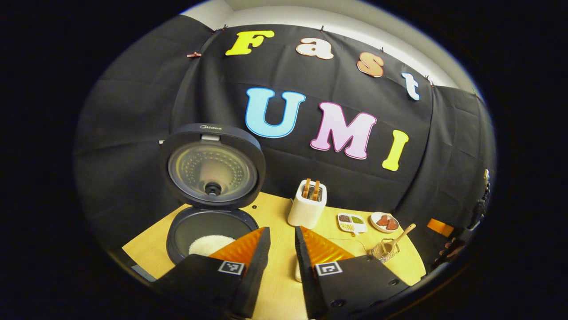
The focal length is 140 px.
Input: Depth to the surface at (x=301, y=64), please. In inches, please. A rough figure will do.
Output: 25 inches
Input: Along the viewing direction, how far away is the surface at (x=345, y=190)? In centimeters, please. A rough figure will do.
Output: 79 centimeters
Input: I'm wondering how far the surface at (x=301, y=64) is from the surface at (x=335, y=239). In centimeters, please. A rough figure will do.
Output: 103 centimeters
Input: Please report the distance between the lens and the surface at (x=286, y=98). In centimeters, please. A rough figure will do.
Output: 71 centimeters
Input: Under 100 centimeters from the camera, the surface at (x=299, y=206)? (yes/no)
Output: yes
